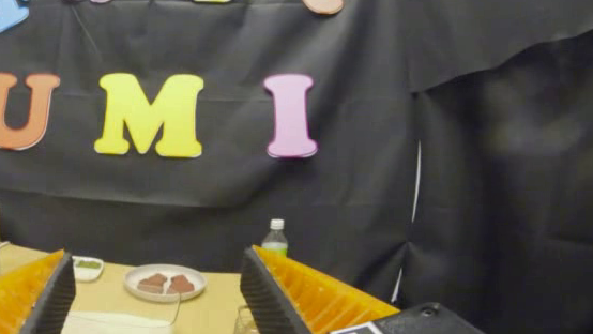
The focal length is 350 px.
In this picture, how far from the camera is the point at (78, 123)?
Roughly 901 mm.
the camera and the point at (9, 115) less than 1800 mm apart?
Yes.
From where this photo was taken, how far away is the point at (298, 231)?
It's about 1110 mm away.
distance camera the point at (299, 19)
Depth: 1096 mm.
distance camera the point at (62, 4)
It's about 837 mm away.
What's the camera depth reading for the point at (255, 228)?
Maybe 1081 mm.
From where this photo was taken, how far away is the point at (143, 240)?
I'd say 988 mm.
